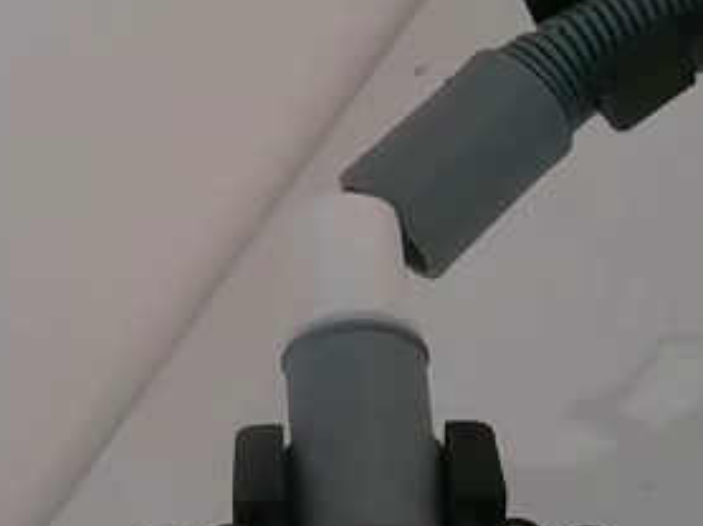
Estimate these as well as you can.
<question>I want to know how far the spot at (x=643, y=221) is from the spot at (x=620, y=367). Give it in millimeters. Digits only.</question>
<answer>82</answer>
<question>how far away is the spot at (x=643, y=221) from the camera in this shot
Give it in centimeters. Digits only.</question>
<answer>39.1</answer>
